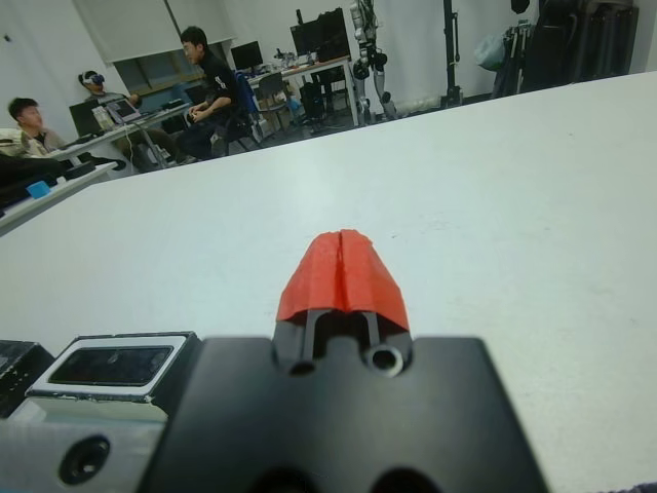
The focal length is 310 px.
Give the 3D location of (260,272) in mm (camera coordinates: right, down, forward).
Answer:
(-71, 6, 279)

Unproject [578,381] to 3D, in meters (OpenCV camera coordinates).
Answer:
(0.111, 0.053, 0.140)

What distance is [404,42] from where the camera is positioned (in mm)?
2746

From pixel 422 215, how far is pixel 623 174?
0.580 ft

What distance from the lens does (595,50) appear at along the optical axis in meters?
1.59

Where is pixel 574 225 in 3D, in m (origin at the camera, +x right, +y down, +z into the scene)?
(0.176, -0.030, 0.227)

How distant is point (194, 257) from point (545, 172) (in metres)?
0.37

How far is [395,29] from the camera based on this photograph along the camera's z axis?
270.8 centimetres

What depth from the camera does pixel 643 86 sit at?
0.44 metres

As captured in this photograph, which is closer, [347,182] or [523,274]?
[523,274]

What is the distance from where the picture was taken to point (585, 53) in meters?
1.61

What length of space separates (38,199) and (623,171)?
3.997 feet

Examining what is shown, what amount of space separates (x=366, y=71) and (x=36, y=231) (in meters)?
2.63

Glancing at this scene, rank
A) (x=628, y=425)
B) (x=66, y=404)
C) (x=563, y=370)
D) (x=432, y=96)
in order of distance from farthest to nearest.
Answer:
(x=432, y=96), (x=66, y=404), (x=563, y=370), (x=628, y=425)

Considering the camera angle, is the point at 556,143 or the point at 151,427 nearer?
the point at 151,427

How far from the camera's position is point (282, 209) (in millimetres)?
381

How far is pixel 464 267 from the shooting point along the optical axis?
21.9cm

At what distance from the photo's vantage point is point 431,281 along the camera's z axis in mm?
215

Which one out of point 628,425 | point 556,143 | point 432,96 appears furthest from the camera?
point 432,96

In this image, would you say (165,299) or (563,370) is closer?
(563,370)

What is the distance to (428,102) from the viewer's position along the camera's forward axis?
9.643 feet

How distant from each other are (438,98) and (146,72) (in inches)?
117.64

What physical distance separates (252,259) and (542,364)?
0.807ft
